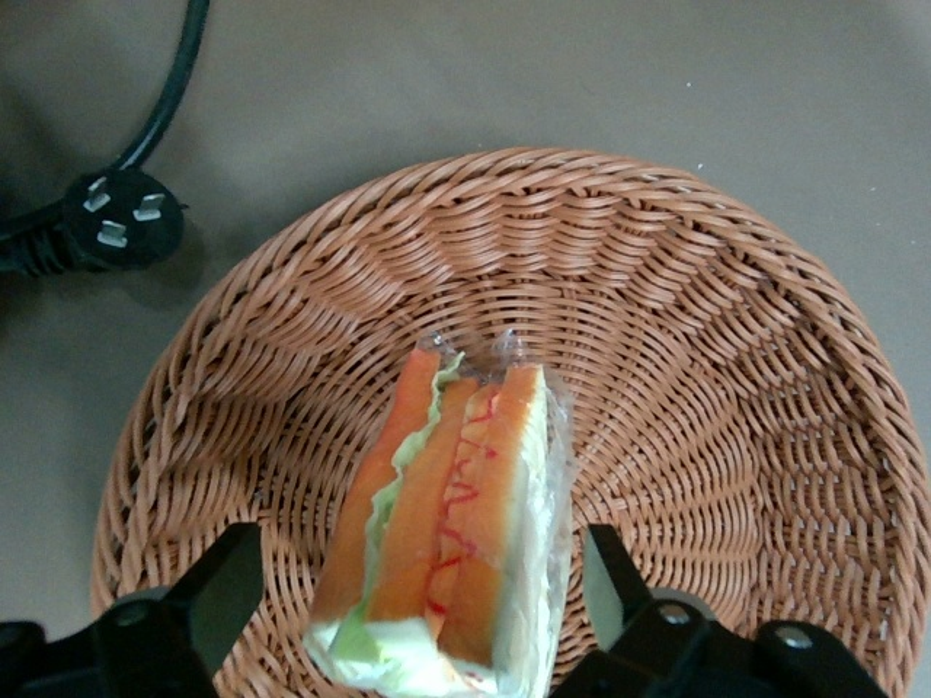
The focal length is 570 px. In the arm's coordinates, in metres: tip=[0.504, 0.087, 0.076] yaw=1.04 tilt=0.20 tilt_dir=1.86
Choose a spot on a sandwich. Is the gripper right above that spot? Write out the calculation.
Sandwich: at (444, 546)
Spot straight below the gripper: (427, 537)
Error right in the picture ~ 0.002 m
Error up in the picture ~ 0.010 m
Picture right, in the arm's axes = (cos(yaw), sin(yaw)) = (cos(1.04), sin(1.04)) = (0.506, 0.862)
Picture up, in the arm's axes = (-sin(yaw), cos(yaw)) = (-0.862, 0.506)
Move = error right * picture right + error up * picture up = 0.002 * (0.506, 0.862) + 0.010 * (-0.862, 0.506) = (-0.008, 0.007) m
New position = tip + move = (0.504, 0.087) + (-0.008, 0.007) = (0.496, 0.094) m
Length of the move = sqrt((-0.008)**2 + 0.007**2) = 0.011 m
Lined up (within 0.02 m)? 0.011 < 0.02, so yes
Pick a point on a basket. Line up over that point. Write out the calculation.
Basket: at (698, 365)
Spot straight below the gripper: (427, 537)
Error right in the picture ~ 0.120 m
Error up in the picture ~ 0.046 m
Picture right, in the arm's axes = (cos(yaw), sin(yaw)) = (cos(1.04), sin(1.04)) = (0.506, 0.862)
Picture up, in the arm's axes = (-sin(yaw), cos(yaw)) = (-0.862, 0.506)
Move = error right * picture right + error up * picture up = 0.120 * (0.506, 0.862) + 0.046 * (-0.862, 0.506) = (0.021, 0.127) m
New position = tip + move = (0.504, 0.087) + (0.021, 0.127) = (0.525, 0.214) m
Length of the move = sqrt(0.021**2 + 0.127**2) = 0.129 m
Lined up before the move (within 0.02 m)? 0.129 >= 0.02, so no
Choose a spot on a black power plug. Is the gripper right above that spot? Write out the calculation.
Black power plug: at (121, 218)
Spot straight below the gripper: (427, 537)
Error right in the picture ~ -0.104 m
Error up in the picture ~ 0.102 m
Picture right, in the arm's axes = (cos(yaw), sin(yaw)) = (cos(1.04), sin(1.04)) = (0.506, 0.862)
Picture up, in the arm's axes = (-sin(yaw), cos(yaw)) = (-0.862, 0.506)
Move = error right * picture right + error up * picture up = -0.104 * (0.506, 0.862) + 0.102 * (-0.862, 0.506) = (-0.141, -0.038) m
New position = tip + move = (0.504, 0.087) + (-0.141, -0.038) = (0.363, 0.049) m
Length of the move = sqrt((-0.141)**2 + (-0.038)**2) = 0.146 m
Lined up (within 0.02 m)? 0.146 >= 0.02, so no
